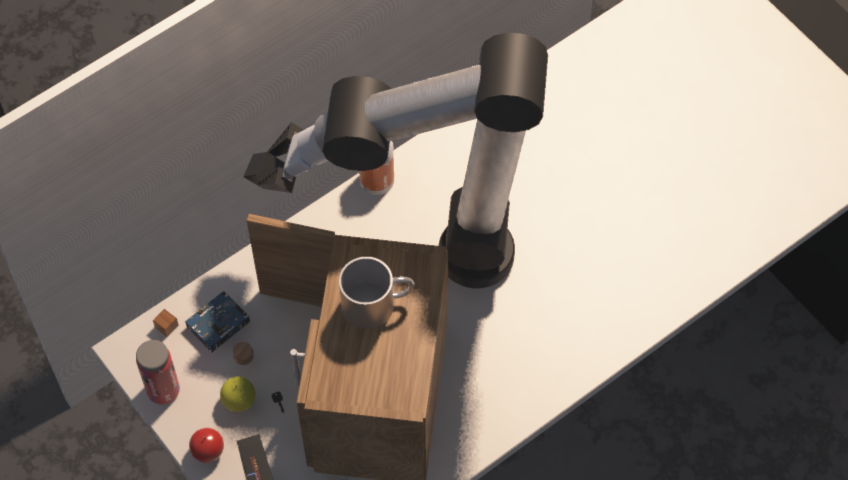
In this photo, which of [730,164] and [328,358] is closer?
[328,358]

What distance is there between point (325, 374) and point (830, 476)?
1.592 meters

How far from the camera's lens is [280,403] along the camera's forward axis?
10.840 ft

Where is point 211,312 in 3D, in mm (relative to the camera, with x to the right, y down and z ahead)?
(-389, 133, 3368)

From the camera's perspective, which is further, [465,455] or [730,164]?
[730,164]

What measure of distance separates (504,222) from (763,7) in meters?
0.797

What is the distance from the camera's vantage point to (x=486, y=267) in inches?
132.37

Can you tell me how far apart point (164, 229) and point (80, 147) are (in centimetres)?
46.8

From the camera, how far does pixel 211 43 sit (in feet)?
11.525

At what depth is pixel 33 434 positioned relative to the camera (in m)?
4.213

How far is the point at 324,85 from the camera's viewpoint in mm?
3905

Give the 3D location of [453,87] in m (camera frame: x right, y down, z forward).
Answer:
(0.047, -0.243, 2.934)

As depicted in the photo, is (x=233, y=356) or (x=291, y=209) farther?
(x=291, y=209)

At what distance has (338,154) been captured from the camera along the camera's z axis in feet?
9.968

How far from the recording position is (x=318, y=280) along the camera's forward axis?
3.304 meters

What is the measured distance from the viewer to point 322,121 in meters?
3.073

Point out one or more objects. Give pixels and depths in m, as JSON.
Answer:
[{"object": "cube", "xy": [165, 322], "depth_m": 3.351}, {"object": "jar", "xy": [157, 372], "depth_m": 3.189}]

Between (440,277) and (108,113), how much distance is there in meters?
0.775
